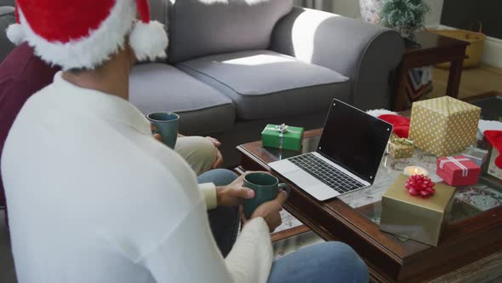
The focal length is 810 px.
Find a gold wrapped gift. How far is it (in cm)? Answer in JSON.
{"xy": [415, 212], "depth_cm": 199.0}
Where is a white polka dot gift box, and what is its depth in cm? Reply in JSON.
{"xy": [443, 125], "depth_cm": 237.8}
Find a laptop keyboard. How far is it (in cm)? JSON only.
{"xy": [326, 173], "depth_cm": 229.9}
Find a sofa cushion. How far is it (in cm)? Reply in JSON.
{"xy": [270, 83], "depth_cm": 312.6}
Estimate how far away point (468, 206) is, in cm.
217.8
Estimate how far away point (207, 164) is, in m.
2.481
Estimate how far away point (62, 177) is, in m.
1.484
